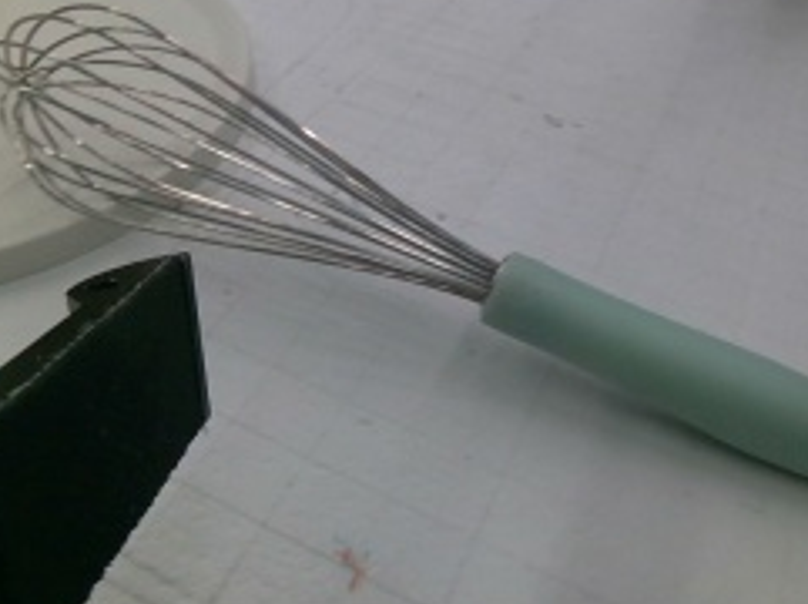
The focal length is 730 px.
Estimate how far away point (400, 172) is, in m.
0.269
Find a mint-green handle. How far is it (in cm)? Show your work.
Pixel: (752, 404)
Endpoints: (700, 428), (735, 348)
Size in the image = sqrt((735 - 700)**2 + (428 - 348)**2) = 87 px
Real size ~ 2.3 cm
Distance = focal length * real size / size in the image = 730 * 2.3 / 87 = 19.3 cm
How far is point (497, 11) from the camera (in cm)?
36.3
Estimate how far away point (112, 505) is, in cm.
7.3
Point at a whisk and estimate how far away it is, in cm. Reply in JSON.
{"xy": [159, 149], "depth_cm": 24.9}
